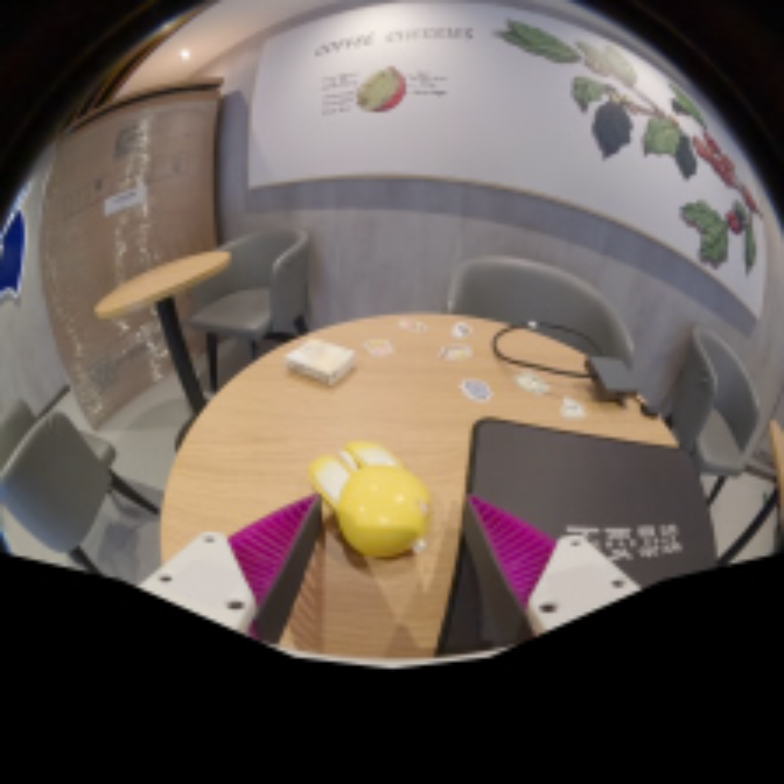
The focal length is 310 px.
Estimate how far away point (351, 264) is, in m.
1.439
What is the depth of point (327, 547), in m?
0.178
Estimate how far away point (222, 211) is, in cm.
149.8
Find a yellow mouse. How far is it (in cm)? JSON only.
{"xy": [383, 509], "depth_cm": 16.4}
